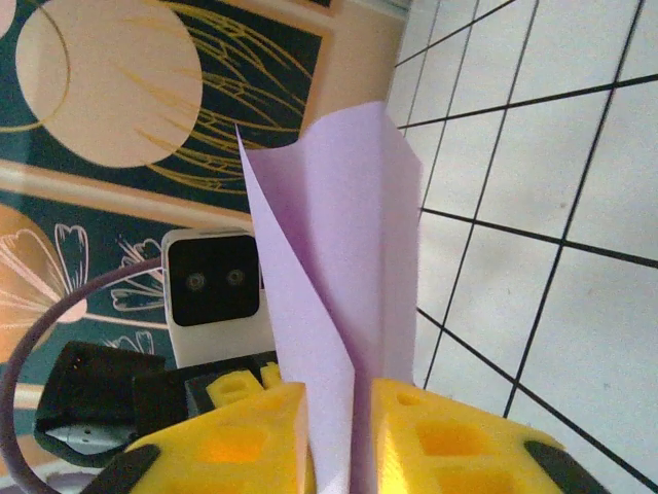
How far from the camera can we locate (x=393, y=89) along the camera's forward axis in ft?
1.99

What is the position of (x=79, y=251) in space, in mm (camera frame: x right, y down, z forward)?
(-395, 0, 640)

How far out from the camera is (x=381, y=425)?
71mm

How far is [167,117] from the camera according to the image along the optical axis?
628mm

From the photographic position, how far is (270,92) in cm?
65.2

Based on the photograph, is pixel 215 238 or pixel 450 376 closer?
pixel 215 238

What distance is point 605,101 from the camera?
0.25 meters

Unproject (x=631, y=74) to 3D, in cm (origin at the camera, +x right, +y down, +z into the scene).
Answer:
(18.0, -10.5, 23.8)

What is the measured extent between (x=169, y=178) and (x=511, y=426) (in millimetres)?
660

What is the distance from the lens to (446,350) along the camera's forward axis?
0.36m

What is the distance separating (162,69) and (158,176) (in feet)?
0.53

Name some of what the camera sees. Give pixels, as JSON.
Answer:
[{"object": "folded lilac paper", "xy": [339, 227]}]

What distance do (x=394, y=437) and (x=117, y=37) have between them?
71.0 centimetres

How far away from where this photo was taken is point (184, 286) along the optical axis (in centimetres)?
17.8

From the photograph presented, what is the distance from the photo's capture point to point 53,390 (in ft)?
0.71

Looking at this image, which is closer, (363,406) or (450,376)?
(363,406)

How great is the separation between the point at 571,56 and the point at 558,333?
195mm

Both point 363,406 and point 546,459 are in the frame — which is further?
point 363,406
